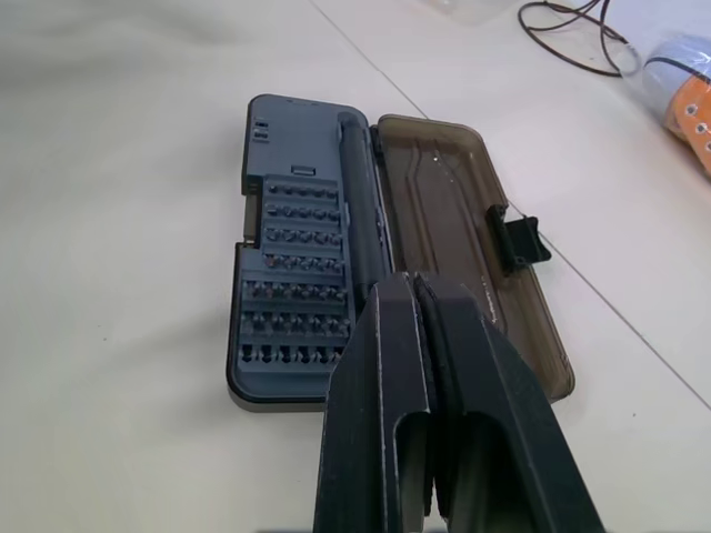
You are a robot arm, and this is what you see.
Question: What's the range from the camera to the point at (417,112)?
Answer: 355 millimeters

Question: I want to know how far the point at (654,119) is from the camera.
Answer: 467 millimeters

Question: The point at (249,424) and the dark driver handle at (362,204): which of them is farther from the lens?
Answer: The dark driver handle at (362,204)

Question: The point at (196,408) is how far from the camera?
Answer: 179 millimeters

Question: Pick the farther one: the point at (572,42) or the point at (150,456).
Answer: The point at (572,42)

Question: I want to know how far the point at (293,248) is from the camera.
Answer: 215 millimeters

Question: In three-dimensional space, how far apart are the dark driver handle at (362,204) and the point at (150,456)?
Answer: 153 millimeters

